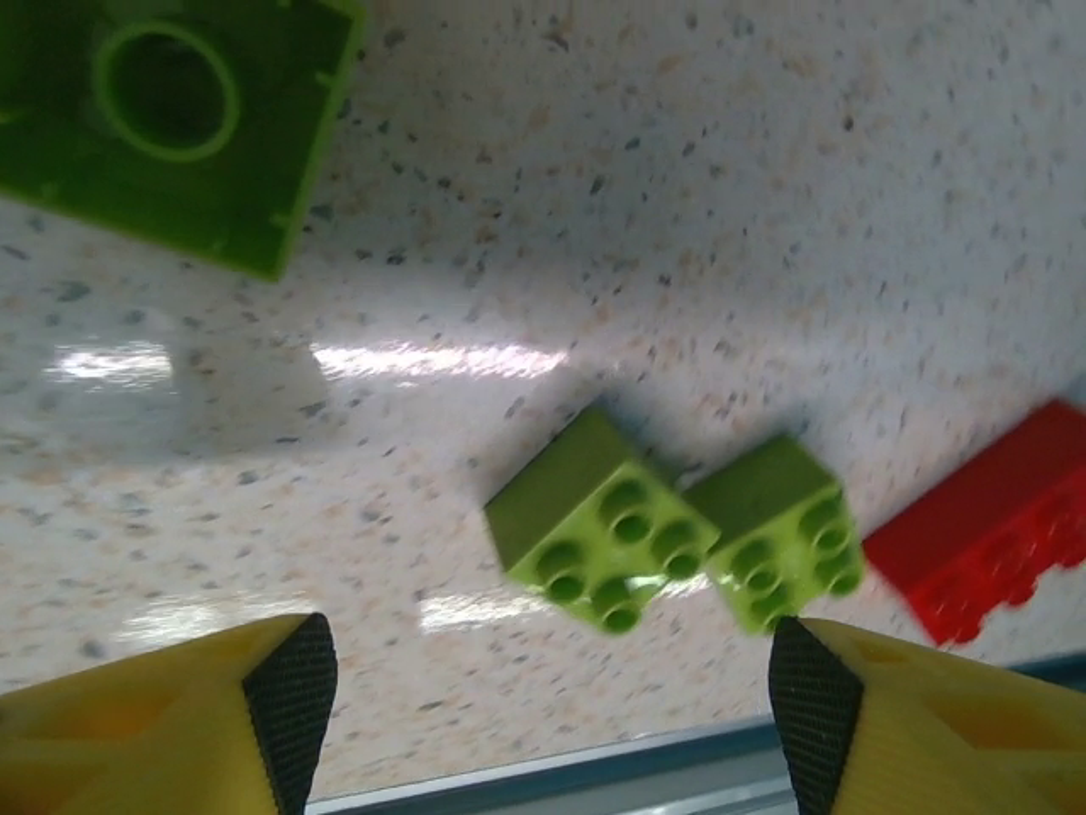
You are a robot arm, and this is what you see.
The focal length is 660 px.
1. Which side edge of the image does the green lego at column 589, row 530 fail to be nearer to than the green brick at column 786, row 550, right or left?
Right
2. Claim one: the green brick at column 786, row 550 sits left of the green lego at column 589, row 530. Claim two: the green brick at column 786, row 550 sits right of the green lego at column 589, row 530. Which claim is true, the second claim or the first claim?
The second claim
